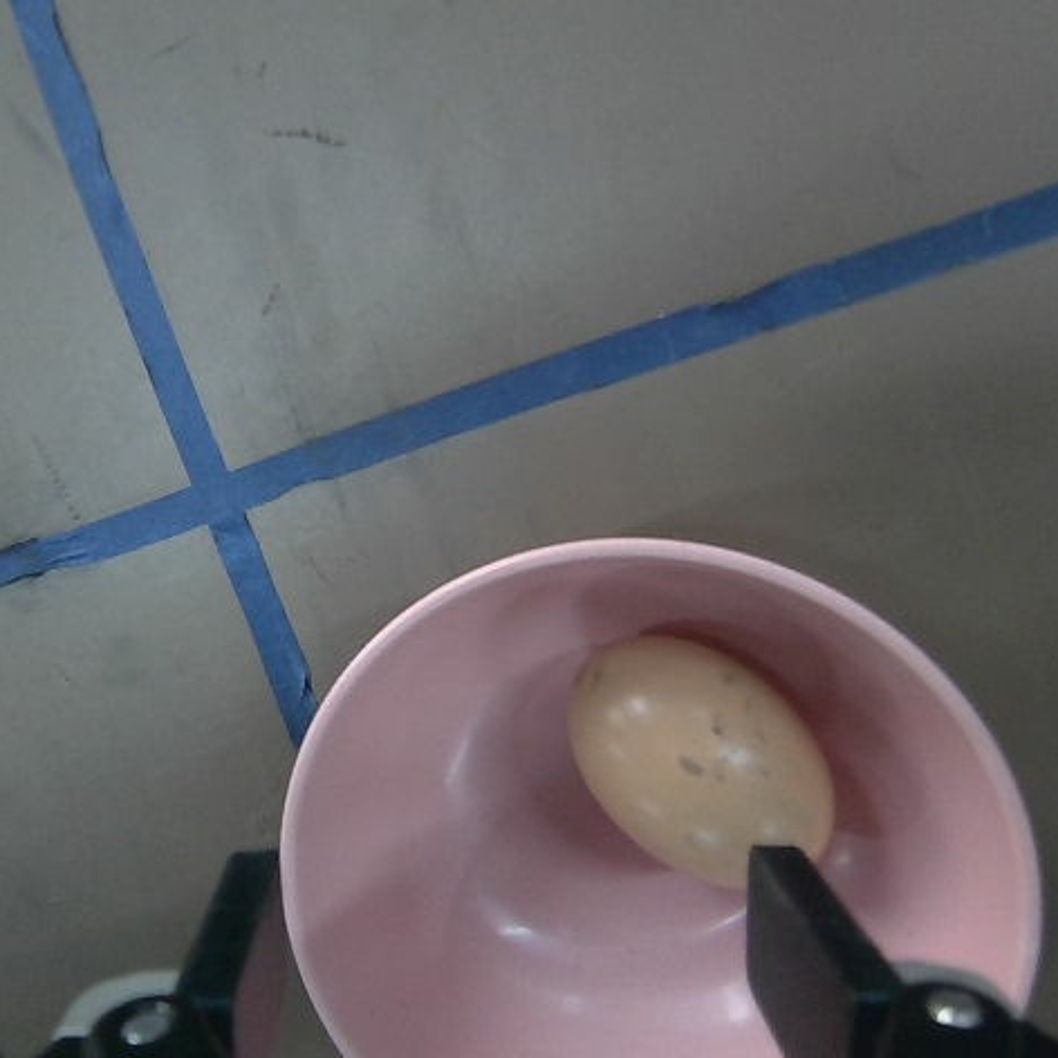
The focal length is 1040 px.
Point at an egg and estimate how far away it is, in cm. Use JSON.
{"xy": [695, 754], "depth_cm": 19.0}
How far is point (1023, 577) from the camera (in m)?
0.209
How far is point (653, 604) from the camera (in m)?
0.200
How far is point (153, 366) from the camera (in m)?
0.236
